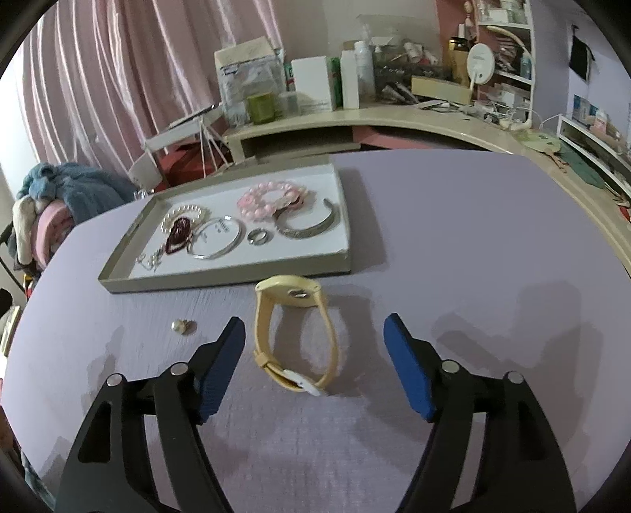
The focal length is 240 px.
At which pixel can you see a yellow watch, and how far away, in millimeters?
(290, 294), 162 millimeters

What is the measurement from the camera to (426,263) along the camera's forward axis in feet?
0.639

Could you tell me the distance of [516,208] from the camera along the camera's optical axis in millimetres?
228

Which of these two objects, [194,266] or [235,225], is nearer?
[194,266]

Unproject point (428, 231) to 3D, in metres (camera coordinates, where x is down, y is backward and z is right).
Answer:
(-0.025, -0.222, 0.112)

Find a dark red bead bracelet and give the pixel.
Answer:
[180,234]

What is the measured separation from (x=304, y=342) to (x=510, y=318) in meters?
0.165

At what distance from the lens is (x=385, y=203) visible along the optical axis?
0.863ft

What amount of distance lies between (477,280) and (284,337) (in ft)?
0.540

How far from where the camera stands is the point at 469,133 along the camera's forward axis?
45.8 centimetres

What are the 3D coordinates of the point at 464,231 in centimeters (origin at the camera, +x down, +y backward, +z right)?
(-2.5, -21.3, 15.2)

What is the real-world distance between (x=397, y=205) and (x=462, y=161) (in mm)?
183

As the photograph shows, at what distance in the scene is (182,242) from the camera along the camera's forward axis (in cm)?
26.8

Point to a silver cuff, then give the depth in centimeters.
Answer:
(311, 229), 23.5 centimeters

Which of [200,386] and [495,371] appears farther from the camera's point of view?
[495,371]

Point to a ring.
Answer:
(258, 235)

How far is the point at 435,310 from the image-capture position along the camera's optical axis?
6.44 inches

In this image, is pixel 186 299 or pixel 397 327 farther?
pixel 186 299

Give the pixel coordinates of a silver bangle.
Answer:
(217, 238)

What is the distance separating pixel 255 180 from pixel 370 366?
0.287 metres

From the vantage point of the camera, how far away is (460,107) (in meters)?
0.604

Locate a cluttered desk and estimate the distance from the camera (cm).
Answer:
(394,115), 58.7 cm

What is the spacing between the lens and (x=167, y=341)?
17.6 cm
